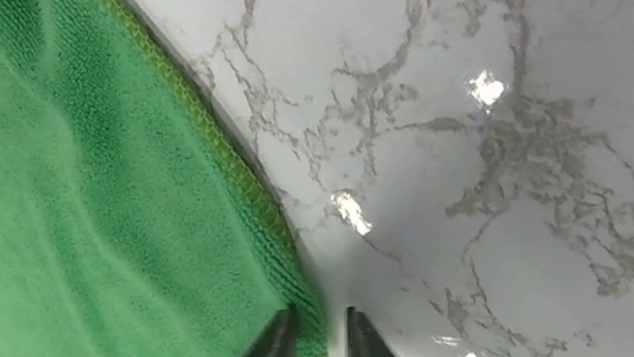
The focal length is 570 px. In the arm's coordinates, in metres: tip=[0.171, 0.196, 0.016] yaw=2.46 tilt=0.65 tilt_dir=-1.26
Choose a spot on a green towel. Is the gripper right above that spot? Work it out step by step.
Green towel: pixel (88, 249)
Spot straight below the gripper: (336, 307)
Error right in the image ≈ -0.101 m
Error up in the image ≈ -0.011 m, ignoring height (the point only appears above the landing spot because of the viewpoint)
Image right, in the arm's axes = (cos(yaw), sin(yaw)) = (cos(2.46), sin(2.46)) = (-0.777, 0.630)
Image up, in the arm's axes = (-sin(yaw), cos(yaw)) = (-0.630, -0.777)
Move = error right × image right + error up × image up = -0.101 × (-0.777, 0.630) + (-0.011) × (-0.630, -0.777) = (0.085, -0.055) m
Target = tip + move = (0.171, 0.196) + (0.085, -0.055) = (0.256, 0.141) m
Length of the move = √(0.085² + (-0.055)²) = 0.101 m
Lined up (within 0.02 m)? 0.101 ≥ 0.02, so no
